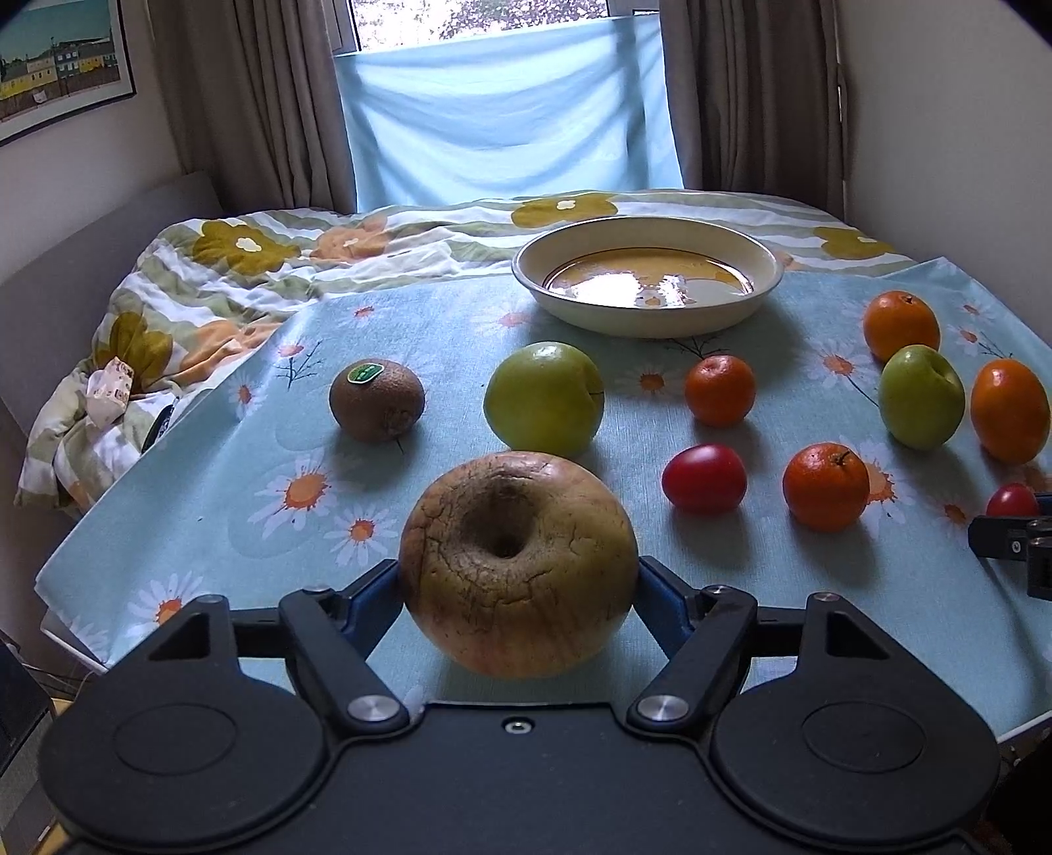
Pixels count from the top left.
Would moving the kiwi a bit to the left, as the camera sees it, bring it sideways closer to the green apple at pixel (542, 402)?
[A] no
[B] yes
A
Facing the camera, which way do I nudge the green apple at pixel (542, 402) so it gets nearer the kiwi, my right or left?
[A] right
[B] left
A
